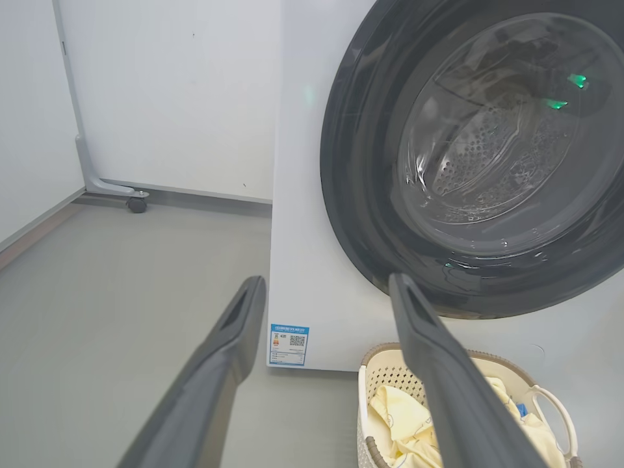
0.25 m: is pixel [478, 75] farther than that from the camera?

Yes

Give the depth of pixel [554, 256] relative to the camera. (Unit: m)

It's roughly 0.414 m from the lens.

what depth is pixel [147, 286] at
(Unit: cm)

The camera is 74.4 cm from pixel [147, 286].

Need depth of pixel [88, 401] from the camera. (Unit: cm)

It's roughly 51.4 cm from the lens.

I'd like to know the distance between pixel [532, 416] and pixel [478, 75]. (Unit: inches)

approx 18.2 in

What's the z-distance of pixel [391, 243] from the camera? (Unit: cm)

Estimated at 39.9 cm.

